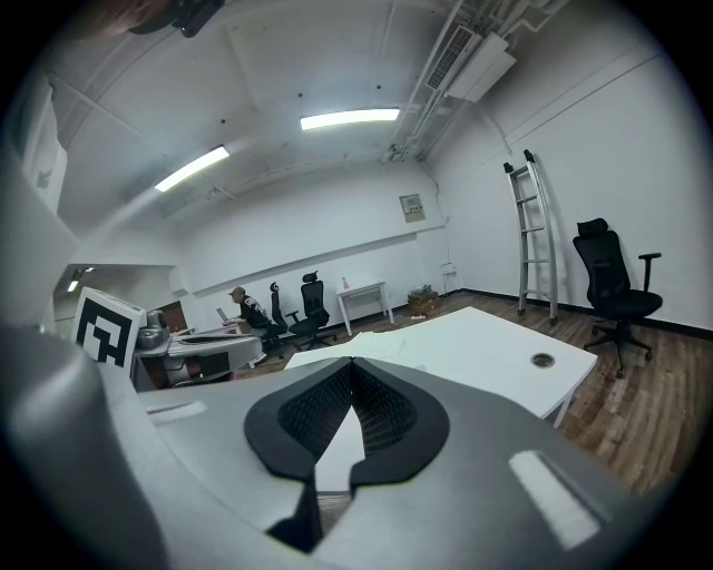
Query: Which lies at the greater depth: the table at column 490, row 350 or point column 242, row 194? Answer in a sentence.
Result: Of the table at column 490, row 350 and point column 242, row 194, the one sitting further away is point column 242, row 194.
Query: point column 261, row 182 further from lens than point column 248, row 140
Write 1 for yes and 0 for no.
Result: 1
Query: What's the distance to point column 309, row 205 from the camera position, in meters? Roughly is fine. Tell me briefly.
Result: The depth of point column 309, row 205 is 2.6 m.
Query: From the viewpoint of this shot, is point column 355, row 216 under 6 m away? Write 1 for yes and 0 for no.
Result: 1
Query: Say the depth of point column 211, row 273. (in meters) Roughly is fine. Answer in a sentence.
Result: Seen from the camera, point column 211, row 273 lies at a depth of 2.5 m.
Query: Can you tell how far point column 403, row 315 is from the camera, in meters? Roughly is fine. Answer in a sentence.
Result: Looking through the camera, point column 403, row 315 is about 2.7 m away.
